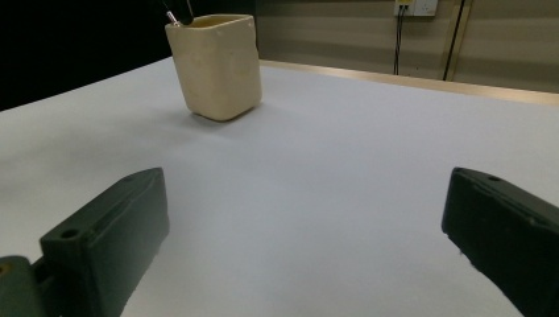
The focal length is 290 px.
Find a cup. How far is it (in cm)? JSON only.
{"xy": [212, 44], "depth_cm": 29.3}
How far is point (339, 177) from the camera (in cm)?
24.2
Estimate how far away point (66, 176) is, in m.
0.280
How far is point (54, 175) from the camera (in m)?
0.284
